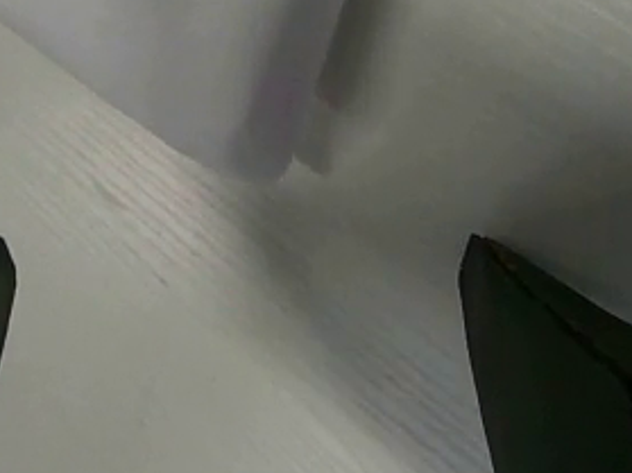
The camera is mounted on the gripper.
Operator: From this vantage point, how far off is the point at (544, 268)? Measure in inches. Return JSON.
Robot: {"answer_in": 5.6}
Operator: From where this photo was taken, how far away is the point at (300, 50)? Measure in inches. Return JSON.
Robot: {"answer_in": 5.7}
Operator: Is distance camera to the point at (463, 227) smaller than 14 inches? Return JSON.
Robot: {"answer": true}
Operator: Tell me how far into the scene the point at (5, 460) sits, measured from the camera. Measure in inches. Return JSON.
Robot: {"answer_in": 14.2}
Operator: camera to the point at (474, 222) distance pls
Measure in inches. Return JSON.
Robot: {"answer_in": 5.8}
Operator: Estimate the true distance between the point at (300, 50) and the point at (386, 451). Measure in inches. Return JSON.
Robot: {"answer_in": 3.6}
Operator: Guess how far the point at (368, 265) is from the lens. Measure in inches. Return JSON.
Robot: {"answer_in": 6.7}
